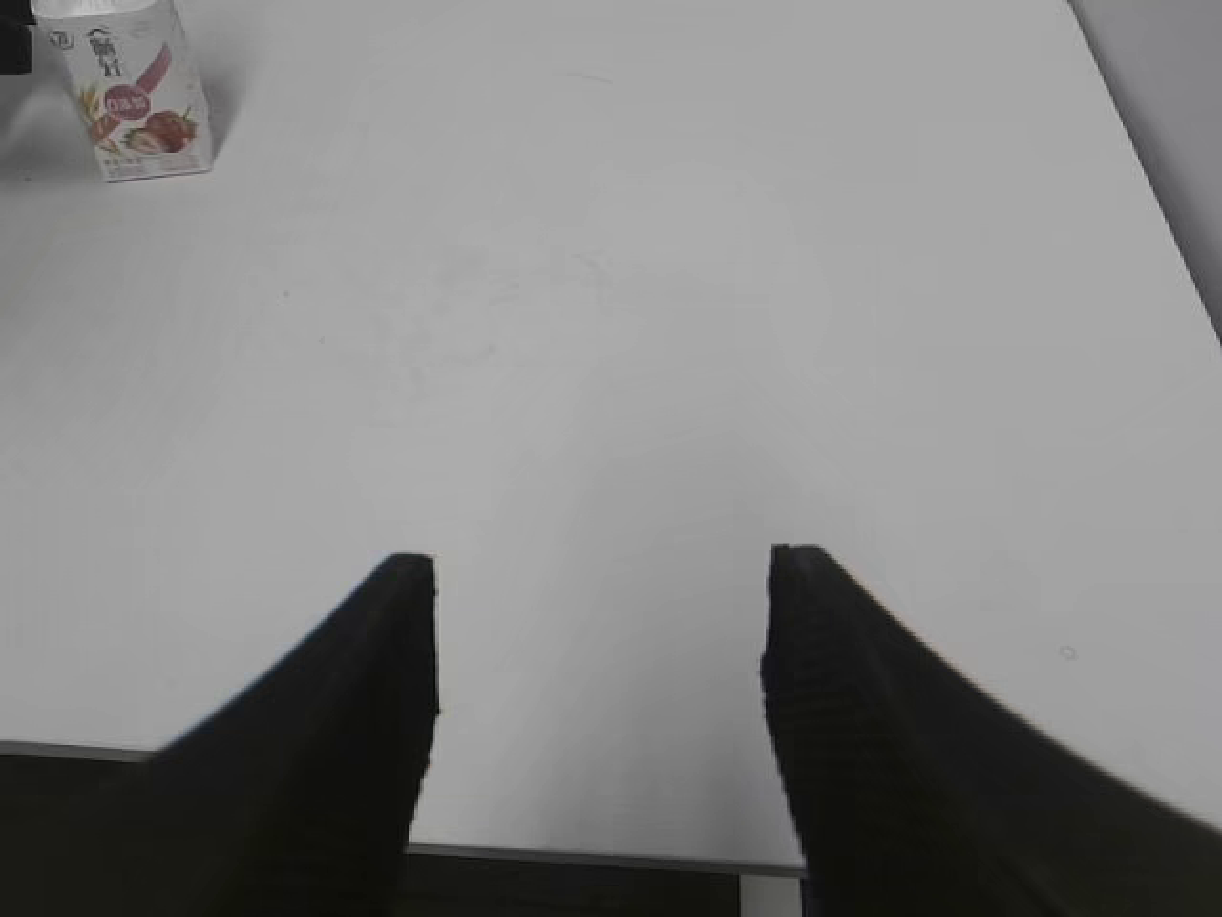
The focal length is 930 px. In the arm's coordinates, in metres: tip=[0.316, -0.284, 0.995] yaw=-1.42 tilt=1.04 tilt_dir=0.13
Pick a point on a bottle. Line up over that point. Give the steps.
Bottle: at (140, 96)
Spot straight below the gripper: (565, 903)
Offset right in the picture ≈ -0.203 m
Offset up in the picture ≈ 0.334 m
Picture right, in the arm's axes = (cos(yaw), sin(yaw)) = (cos(-1.42), sin(-1.42)) = (0.150, -0.989)
Picture up, in the arm's axes = (-sin(yaw), cos(yaw)) = (0.989, 0.150)
Move = offset right · picture right + offset up · picture up = -0.203 · (0.150, -0.989) + 0.334 · (0.989, 0.150) = (0.300, 0.251) m
Goal = tip + move = (0.316, -0.284) + (0.300, 0.251) = (0.616, -0.033) m
Length of the move = √(0.300² + 0.251²) = 0.391 m
Lined up to begin with (within 0.02 m)? 0.391 ≥ 0.02, so no
